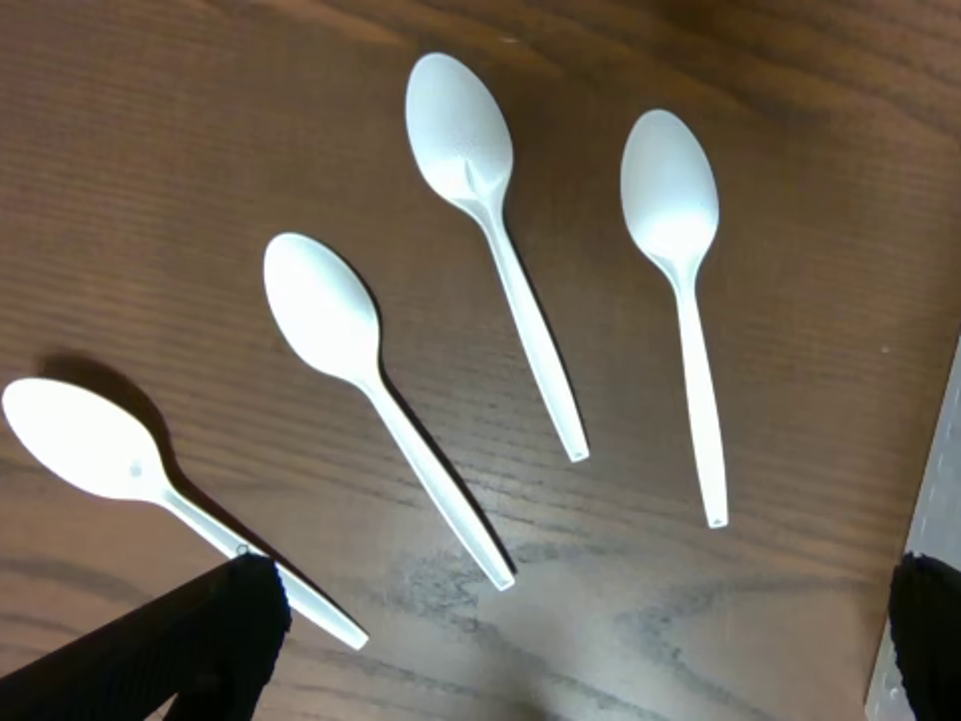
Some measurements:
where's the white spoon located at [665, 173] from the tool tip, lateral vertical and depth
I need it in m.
Right by 0.034 metres; up by 0.027 metres; forward by 0.188 metres.
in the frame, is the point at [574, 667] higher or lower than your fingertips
Lower.
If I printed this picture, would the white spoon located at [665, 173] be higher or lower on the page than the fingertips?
Higher.
